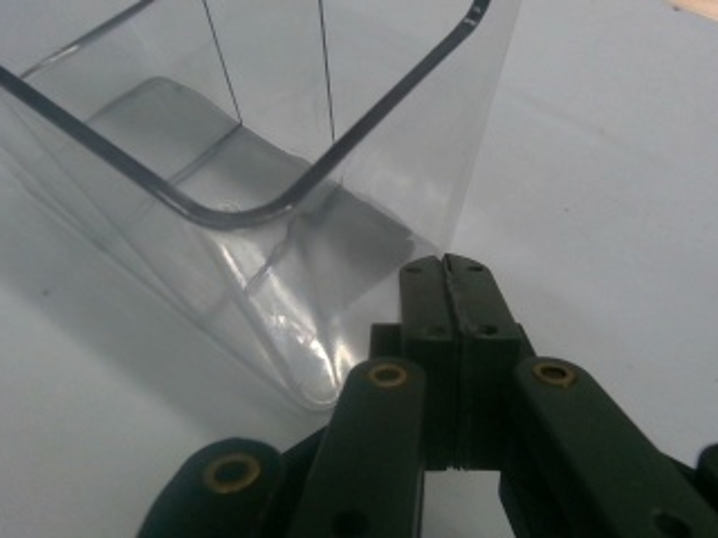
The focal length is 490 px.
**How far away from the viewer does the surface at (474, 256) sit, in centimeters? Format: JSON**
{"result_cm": 14.4}

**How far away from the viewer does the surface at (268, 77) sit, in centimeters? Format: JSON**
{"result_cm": 18.4}

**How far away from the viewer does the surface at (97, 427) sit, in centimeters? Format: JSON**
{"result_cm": 12.4}

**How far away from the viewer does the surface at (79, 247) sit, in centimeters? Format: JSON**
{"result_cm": 14.8}

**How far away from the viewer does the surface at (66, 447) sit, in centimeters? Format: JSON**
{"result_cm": 12.2}

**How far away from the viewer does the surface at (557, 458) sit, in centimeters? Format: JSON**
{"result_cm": 5.5}

